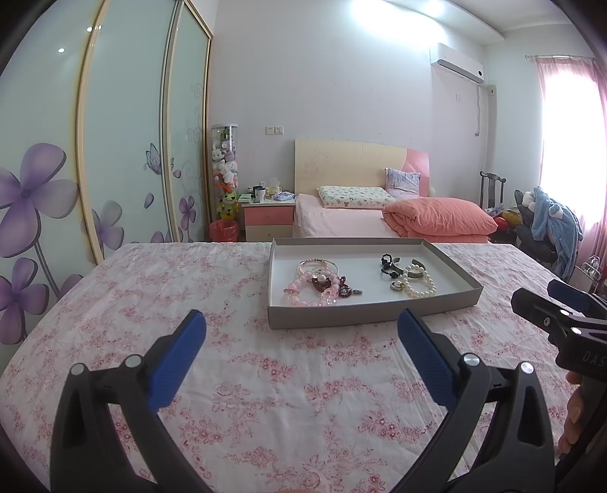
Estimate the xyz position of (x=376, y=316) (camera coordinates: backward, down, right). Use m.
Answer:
(-0.270, 0.085, 0.091)

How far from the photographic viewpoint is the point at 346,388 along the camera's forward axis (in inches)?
7.52

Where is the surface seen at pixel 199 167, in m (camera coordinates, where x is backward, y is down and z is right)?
(-1.914, -0.740, -0.954)

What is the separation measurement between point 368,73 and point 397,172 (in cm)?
112.2

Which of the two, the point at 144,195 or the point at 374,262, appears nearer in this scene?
the point at 374,262

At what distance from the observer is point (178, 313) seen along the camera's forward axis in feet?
0.916

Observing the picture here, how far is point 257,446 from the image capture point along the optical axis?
134 mm

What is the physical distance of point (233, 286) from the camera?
349 millimetres

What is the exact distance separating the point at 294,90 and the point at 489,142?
2.641m

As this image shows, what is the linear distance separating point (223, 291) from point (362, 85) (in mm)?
2441

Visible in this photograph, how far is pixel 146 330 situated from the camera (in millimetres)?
237

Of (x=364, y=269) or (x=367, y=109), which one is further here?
(x=367, y=109)

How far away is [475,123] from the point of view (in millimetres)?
2093

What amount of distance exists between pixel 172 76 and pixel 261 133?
108.9 cm

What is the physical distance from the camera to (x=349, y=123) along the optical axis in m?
2.071

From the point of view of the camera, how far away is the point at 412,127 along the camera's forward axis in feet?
6.917

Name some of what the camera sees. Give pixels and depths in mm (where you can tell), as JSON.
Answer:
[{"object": "white pearl bracelet", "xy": [419, 284]}, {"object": "grey shallow tray", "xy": [364, 319], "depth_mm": 271}]

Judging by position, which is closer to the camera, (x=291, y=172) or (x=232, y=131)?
(x=232, y=131)
